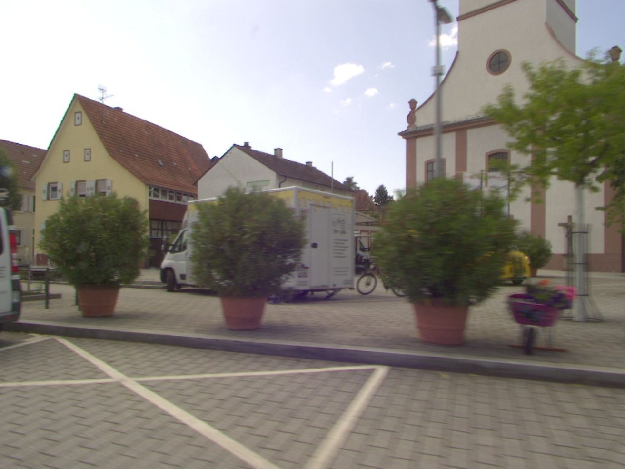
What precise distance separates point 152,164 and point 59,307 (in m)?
30.3

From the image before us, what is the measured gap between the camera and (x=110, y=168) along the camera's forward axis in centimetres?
3404

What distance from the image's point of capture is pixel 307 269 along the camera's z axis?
11605mm

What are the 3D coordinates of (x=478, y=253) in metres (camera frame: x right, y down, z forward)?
(1.94, 0.21, 5.54)

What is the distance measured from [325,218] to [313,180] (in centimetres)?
2100

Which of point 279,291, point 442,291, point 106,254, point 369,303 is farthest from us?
point 369,303

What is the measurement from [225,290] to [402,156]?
37.1 metres

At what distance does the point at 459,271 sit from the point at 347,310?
428cm

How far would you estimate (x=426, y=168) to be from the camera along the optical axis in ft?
134

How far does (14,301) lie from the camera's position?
259 inches

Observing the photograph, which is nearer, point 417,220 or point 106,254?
point 417,220

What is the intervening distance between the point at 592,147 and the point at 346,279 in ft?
21.2

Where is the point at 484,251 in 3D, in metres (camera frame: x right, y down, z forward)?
(1.97, 0.18, 5.43)

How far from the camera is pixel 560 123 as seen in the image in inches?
350

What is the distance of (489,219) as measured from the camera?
6047mm

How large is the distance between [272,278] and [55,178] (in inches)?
1377

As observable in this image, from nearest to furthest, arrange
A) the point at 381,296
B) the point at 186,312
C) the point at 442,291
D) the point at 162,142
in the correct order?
1. the point at 442,291
2. the point at 186,312
3. the point at 381,296
4. the point at 162,142

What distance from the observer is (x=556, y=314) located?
17.6 ft

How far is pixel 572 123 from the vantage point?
27.6 feet

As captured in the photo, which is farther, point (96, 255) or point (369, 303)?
point (369, 303)

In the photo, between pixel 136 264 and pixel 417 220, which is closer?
pixel 417 220

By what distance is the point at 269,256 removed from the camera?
702 cm

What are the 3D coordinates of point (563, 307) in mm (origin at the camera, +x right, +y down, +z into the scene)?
(2804, 785, 5305)
